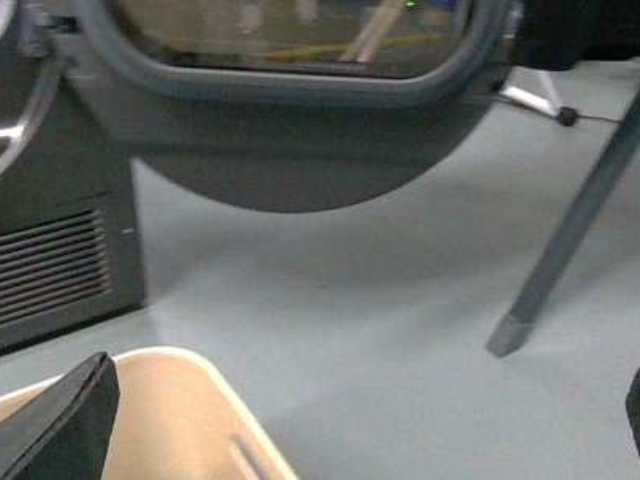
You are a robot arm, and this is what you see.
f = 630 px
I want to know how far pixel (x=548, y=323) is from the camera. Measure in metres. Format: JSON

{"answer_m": 0.977}

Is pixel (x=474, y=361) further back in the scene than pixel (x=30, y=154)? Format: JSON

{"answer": true}

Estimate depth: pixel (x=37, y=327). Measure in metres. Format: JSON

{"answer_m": 0.837}

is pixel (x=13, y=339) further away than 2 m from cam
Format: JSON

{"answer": false}

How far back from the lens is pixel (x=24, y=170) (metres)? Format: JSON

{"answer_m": 0.756}

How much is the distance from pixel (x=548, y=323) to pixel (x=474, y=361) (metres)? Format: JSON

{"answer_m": 0.171}

